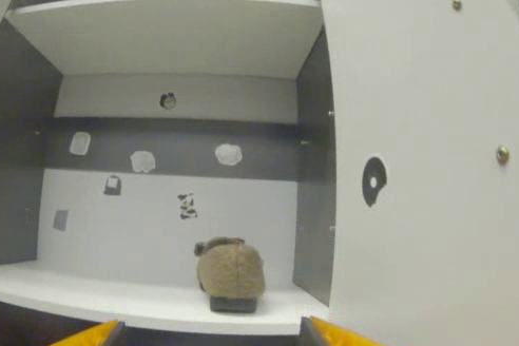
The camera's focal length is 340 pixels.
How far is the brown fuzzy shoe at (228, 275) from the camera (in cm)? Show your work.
Physical span ≈ 6.8 cm
Edges: (199, 279), (262, 271)
Span in the image = √((262 − 199)² + (279 − 271)²) = 64 px
Depth = focal length × physical span ÷ span in the image = 340 × 6.8 ÷ 64 = 36.1 cm
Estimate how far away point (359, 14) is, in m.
0.263
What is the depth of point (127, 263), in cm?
59.1
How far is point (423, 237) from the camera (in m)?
0.174
